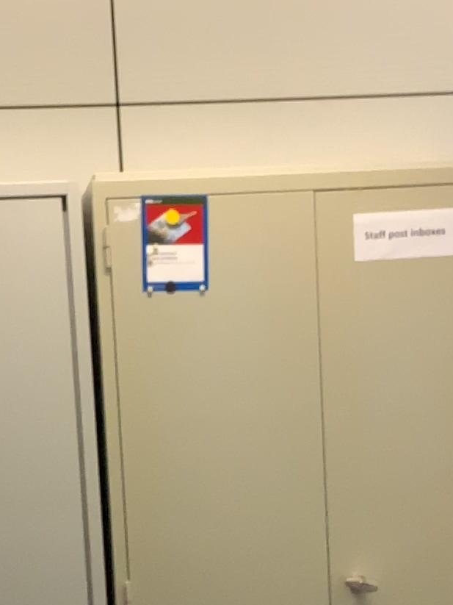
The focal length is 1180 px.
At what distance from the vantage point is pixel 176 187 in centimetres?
265

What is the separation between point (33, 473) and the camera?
100.0 inches

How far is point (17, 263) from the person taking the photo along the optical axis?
2539 mm

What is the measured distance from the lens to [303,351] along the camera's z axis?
268cm

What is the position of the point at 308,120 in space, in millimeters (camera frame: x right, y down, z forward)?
(217, -478, 3211)

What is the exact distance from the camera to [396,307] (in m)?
2.72

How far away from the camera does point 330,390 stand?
2.69 m

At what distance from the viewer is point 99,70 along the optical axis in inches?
123

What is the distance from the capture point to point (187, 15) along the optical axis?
10.3 ft

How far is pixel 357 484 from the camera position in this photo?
2.70 metres
